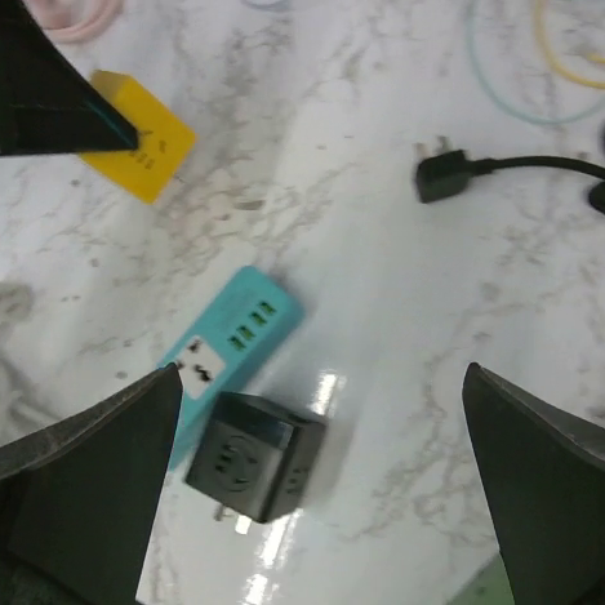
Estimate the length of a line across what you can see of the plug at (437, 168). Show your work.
Real size ≈ 3.5 cm
Endpoints: (415, 174), (469, 161)
Apparent size = √((469 - 415)² + (174 - 161)²) = 56 px
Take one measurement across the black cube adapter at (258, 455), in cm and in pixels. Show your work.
Real size ≈ 7.0 cm
Endpoints: (204, 434), (308, 476)
Apparent size = √((308 - 204)² + (476 - 434)²) = 112 px
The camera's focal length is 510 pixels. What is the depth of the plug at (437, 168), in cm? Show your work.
Distance from the camera = focal length × real size / apparent size = 510 × 3.5 / 56 = 31.9 cm
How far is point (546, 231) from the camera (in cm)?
32.6
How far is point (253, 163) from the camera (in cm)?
40.5
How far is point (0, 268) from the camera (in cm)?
46.2
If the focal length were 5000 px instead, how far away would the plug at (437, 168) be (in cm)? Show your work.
Distance from the camera = focal length × real size / apparent size = 5000 × 3.5 / 56 = 312.5 cm
